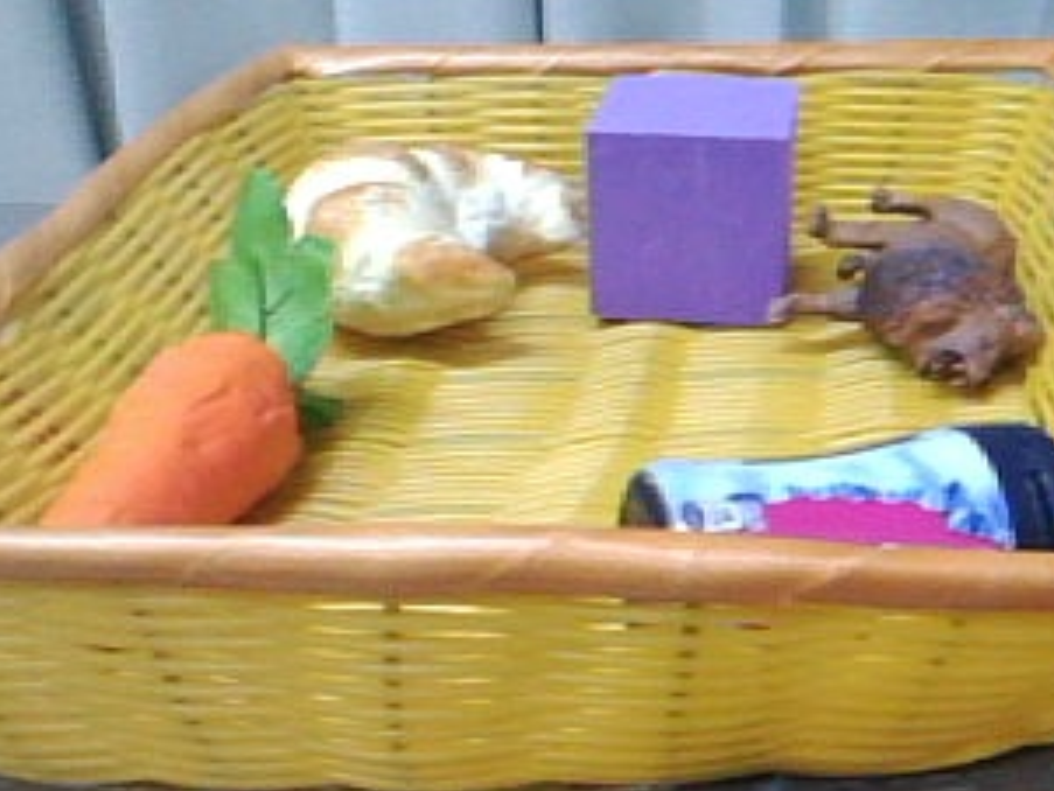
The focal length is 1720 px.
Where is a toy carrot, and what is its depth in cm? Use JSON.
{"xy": [197, 442], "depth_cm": 37.8}
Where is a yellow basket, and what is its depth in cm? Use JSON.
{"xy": [439, 624], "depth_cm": 25.6}
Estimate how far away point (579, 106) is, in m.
0.59
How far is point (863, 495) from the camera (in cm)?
29.6
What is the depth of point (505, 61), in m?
0.59
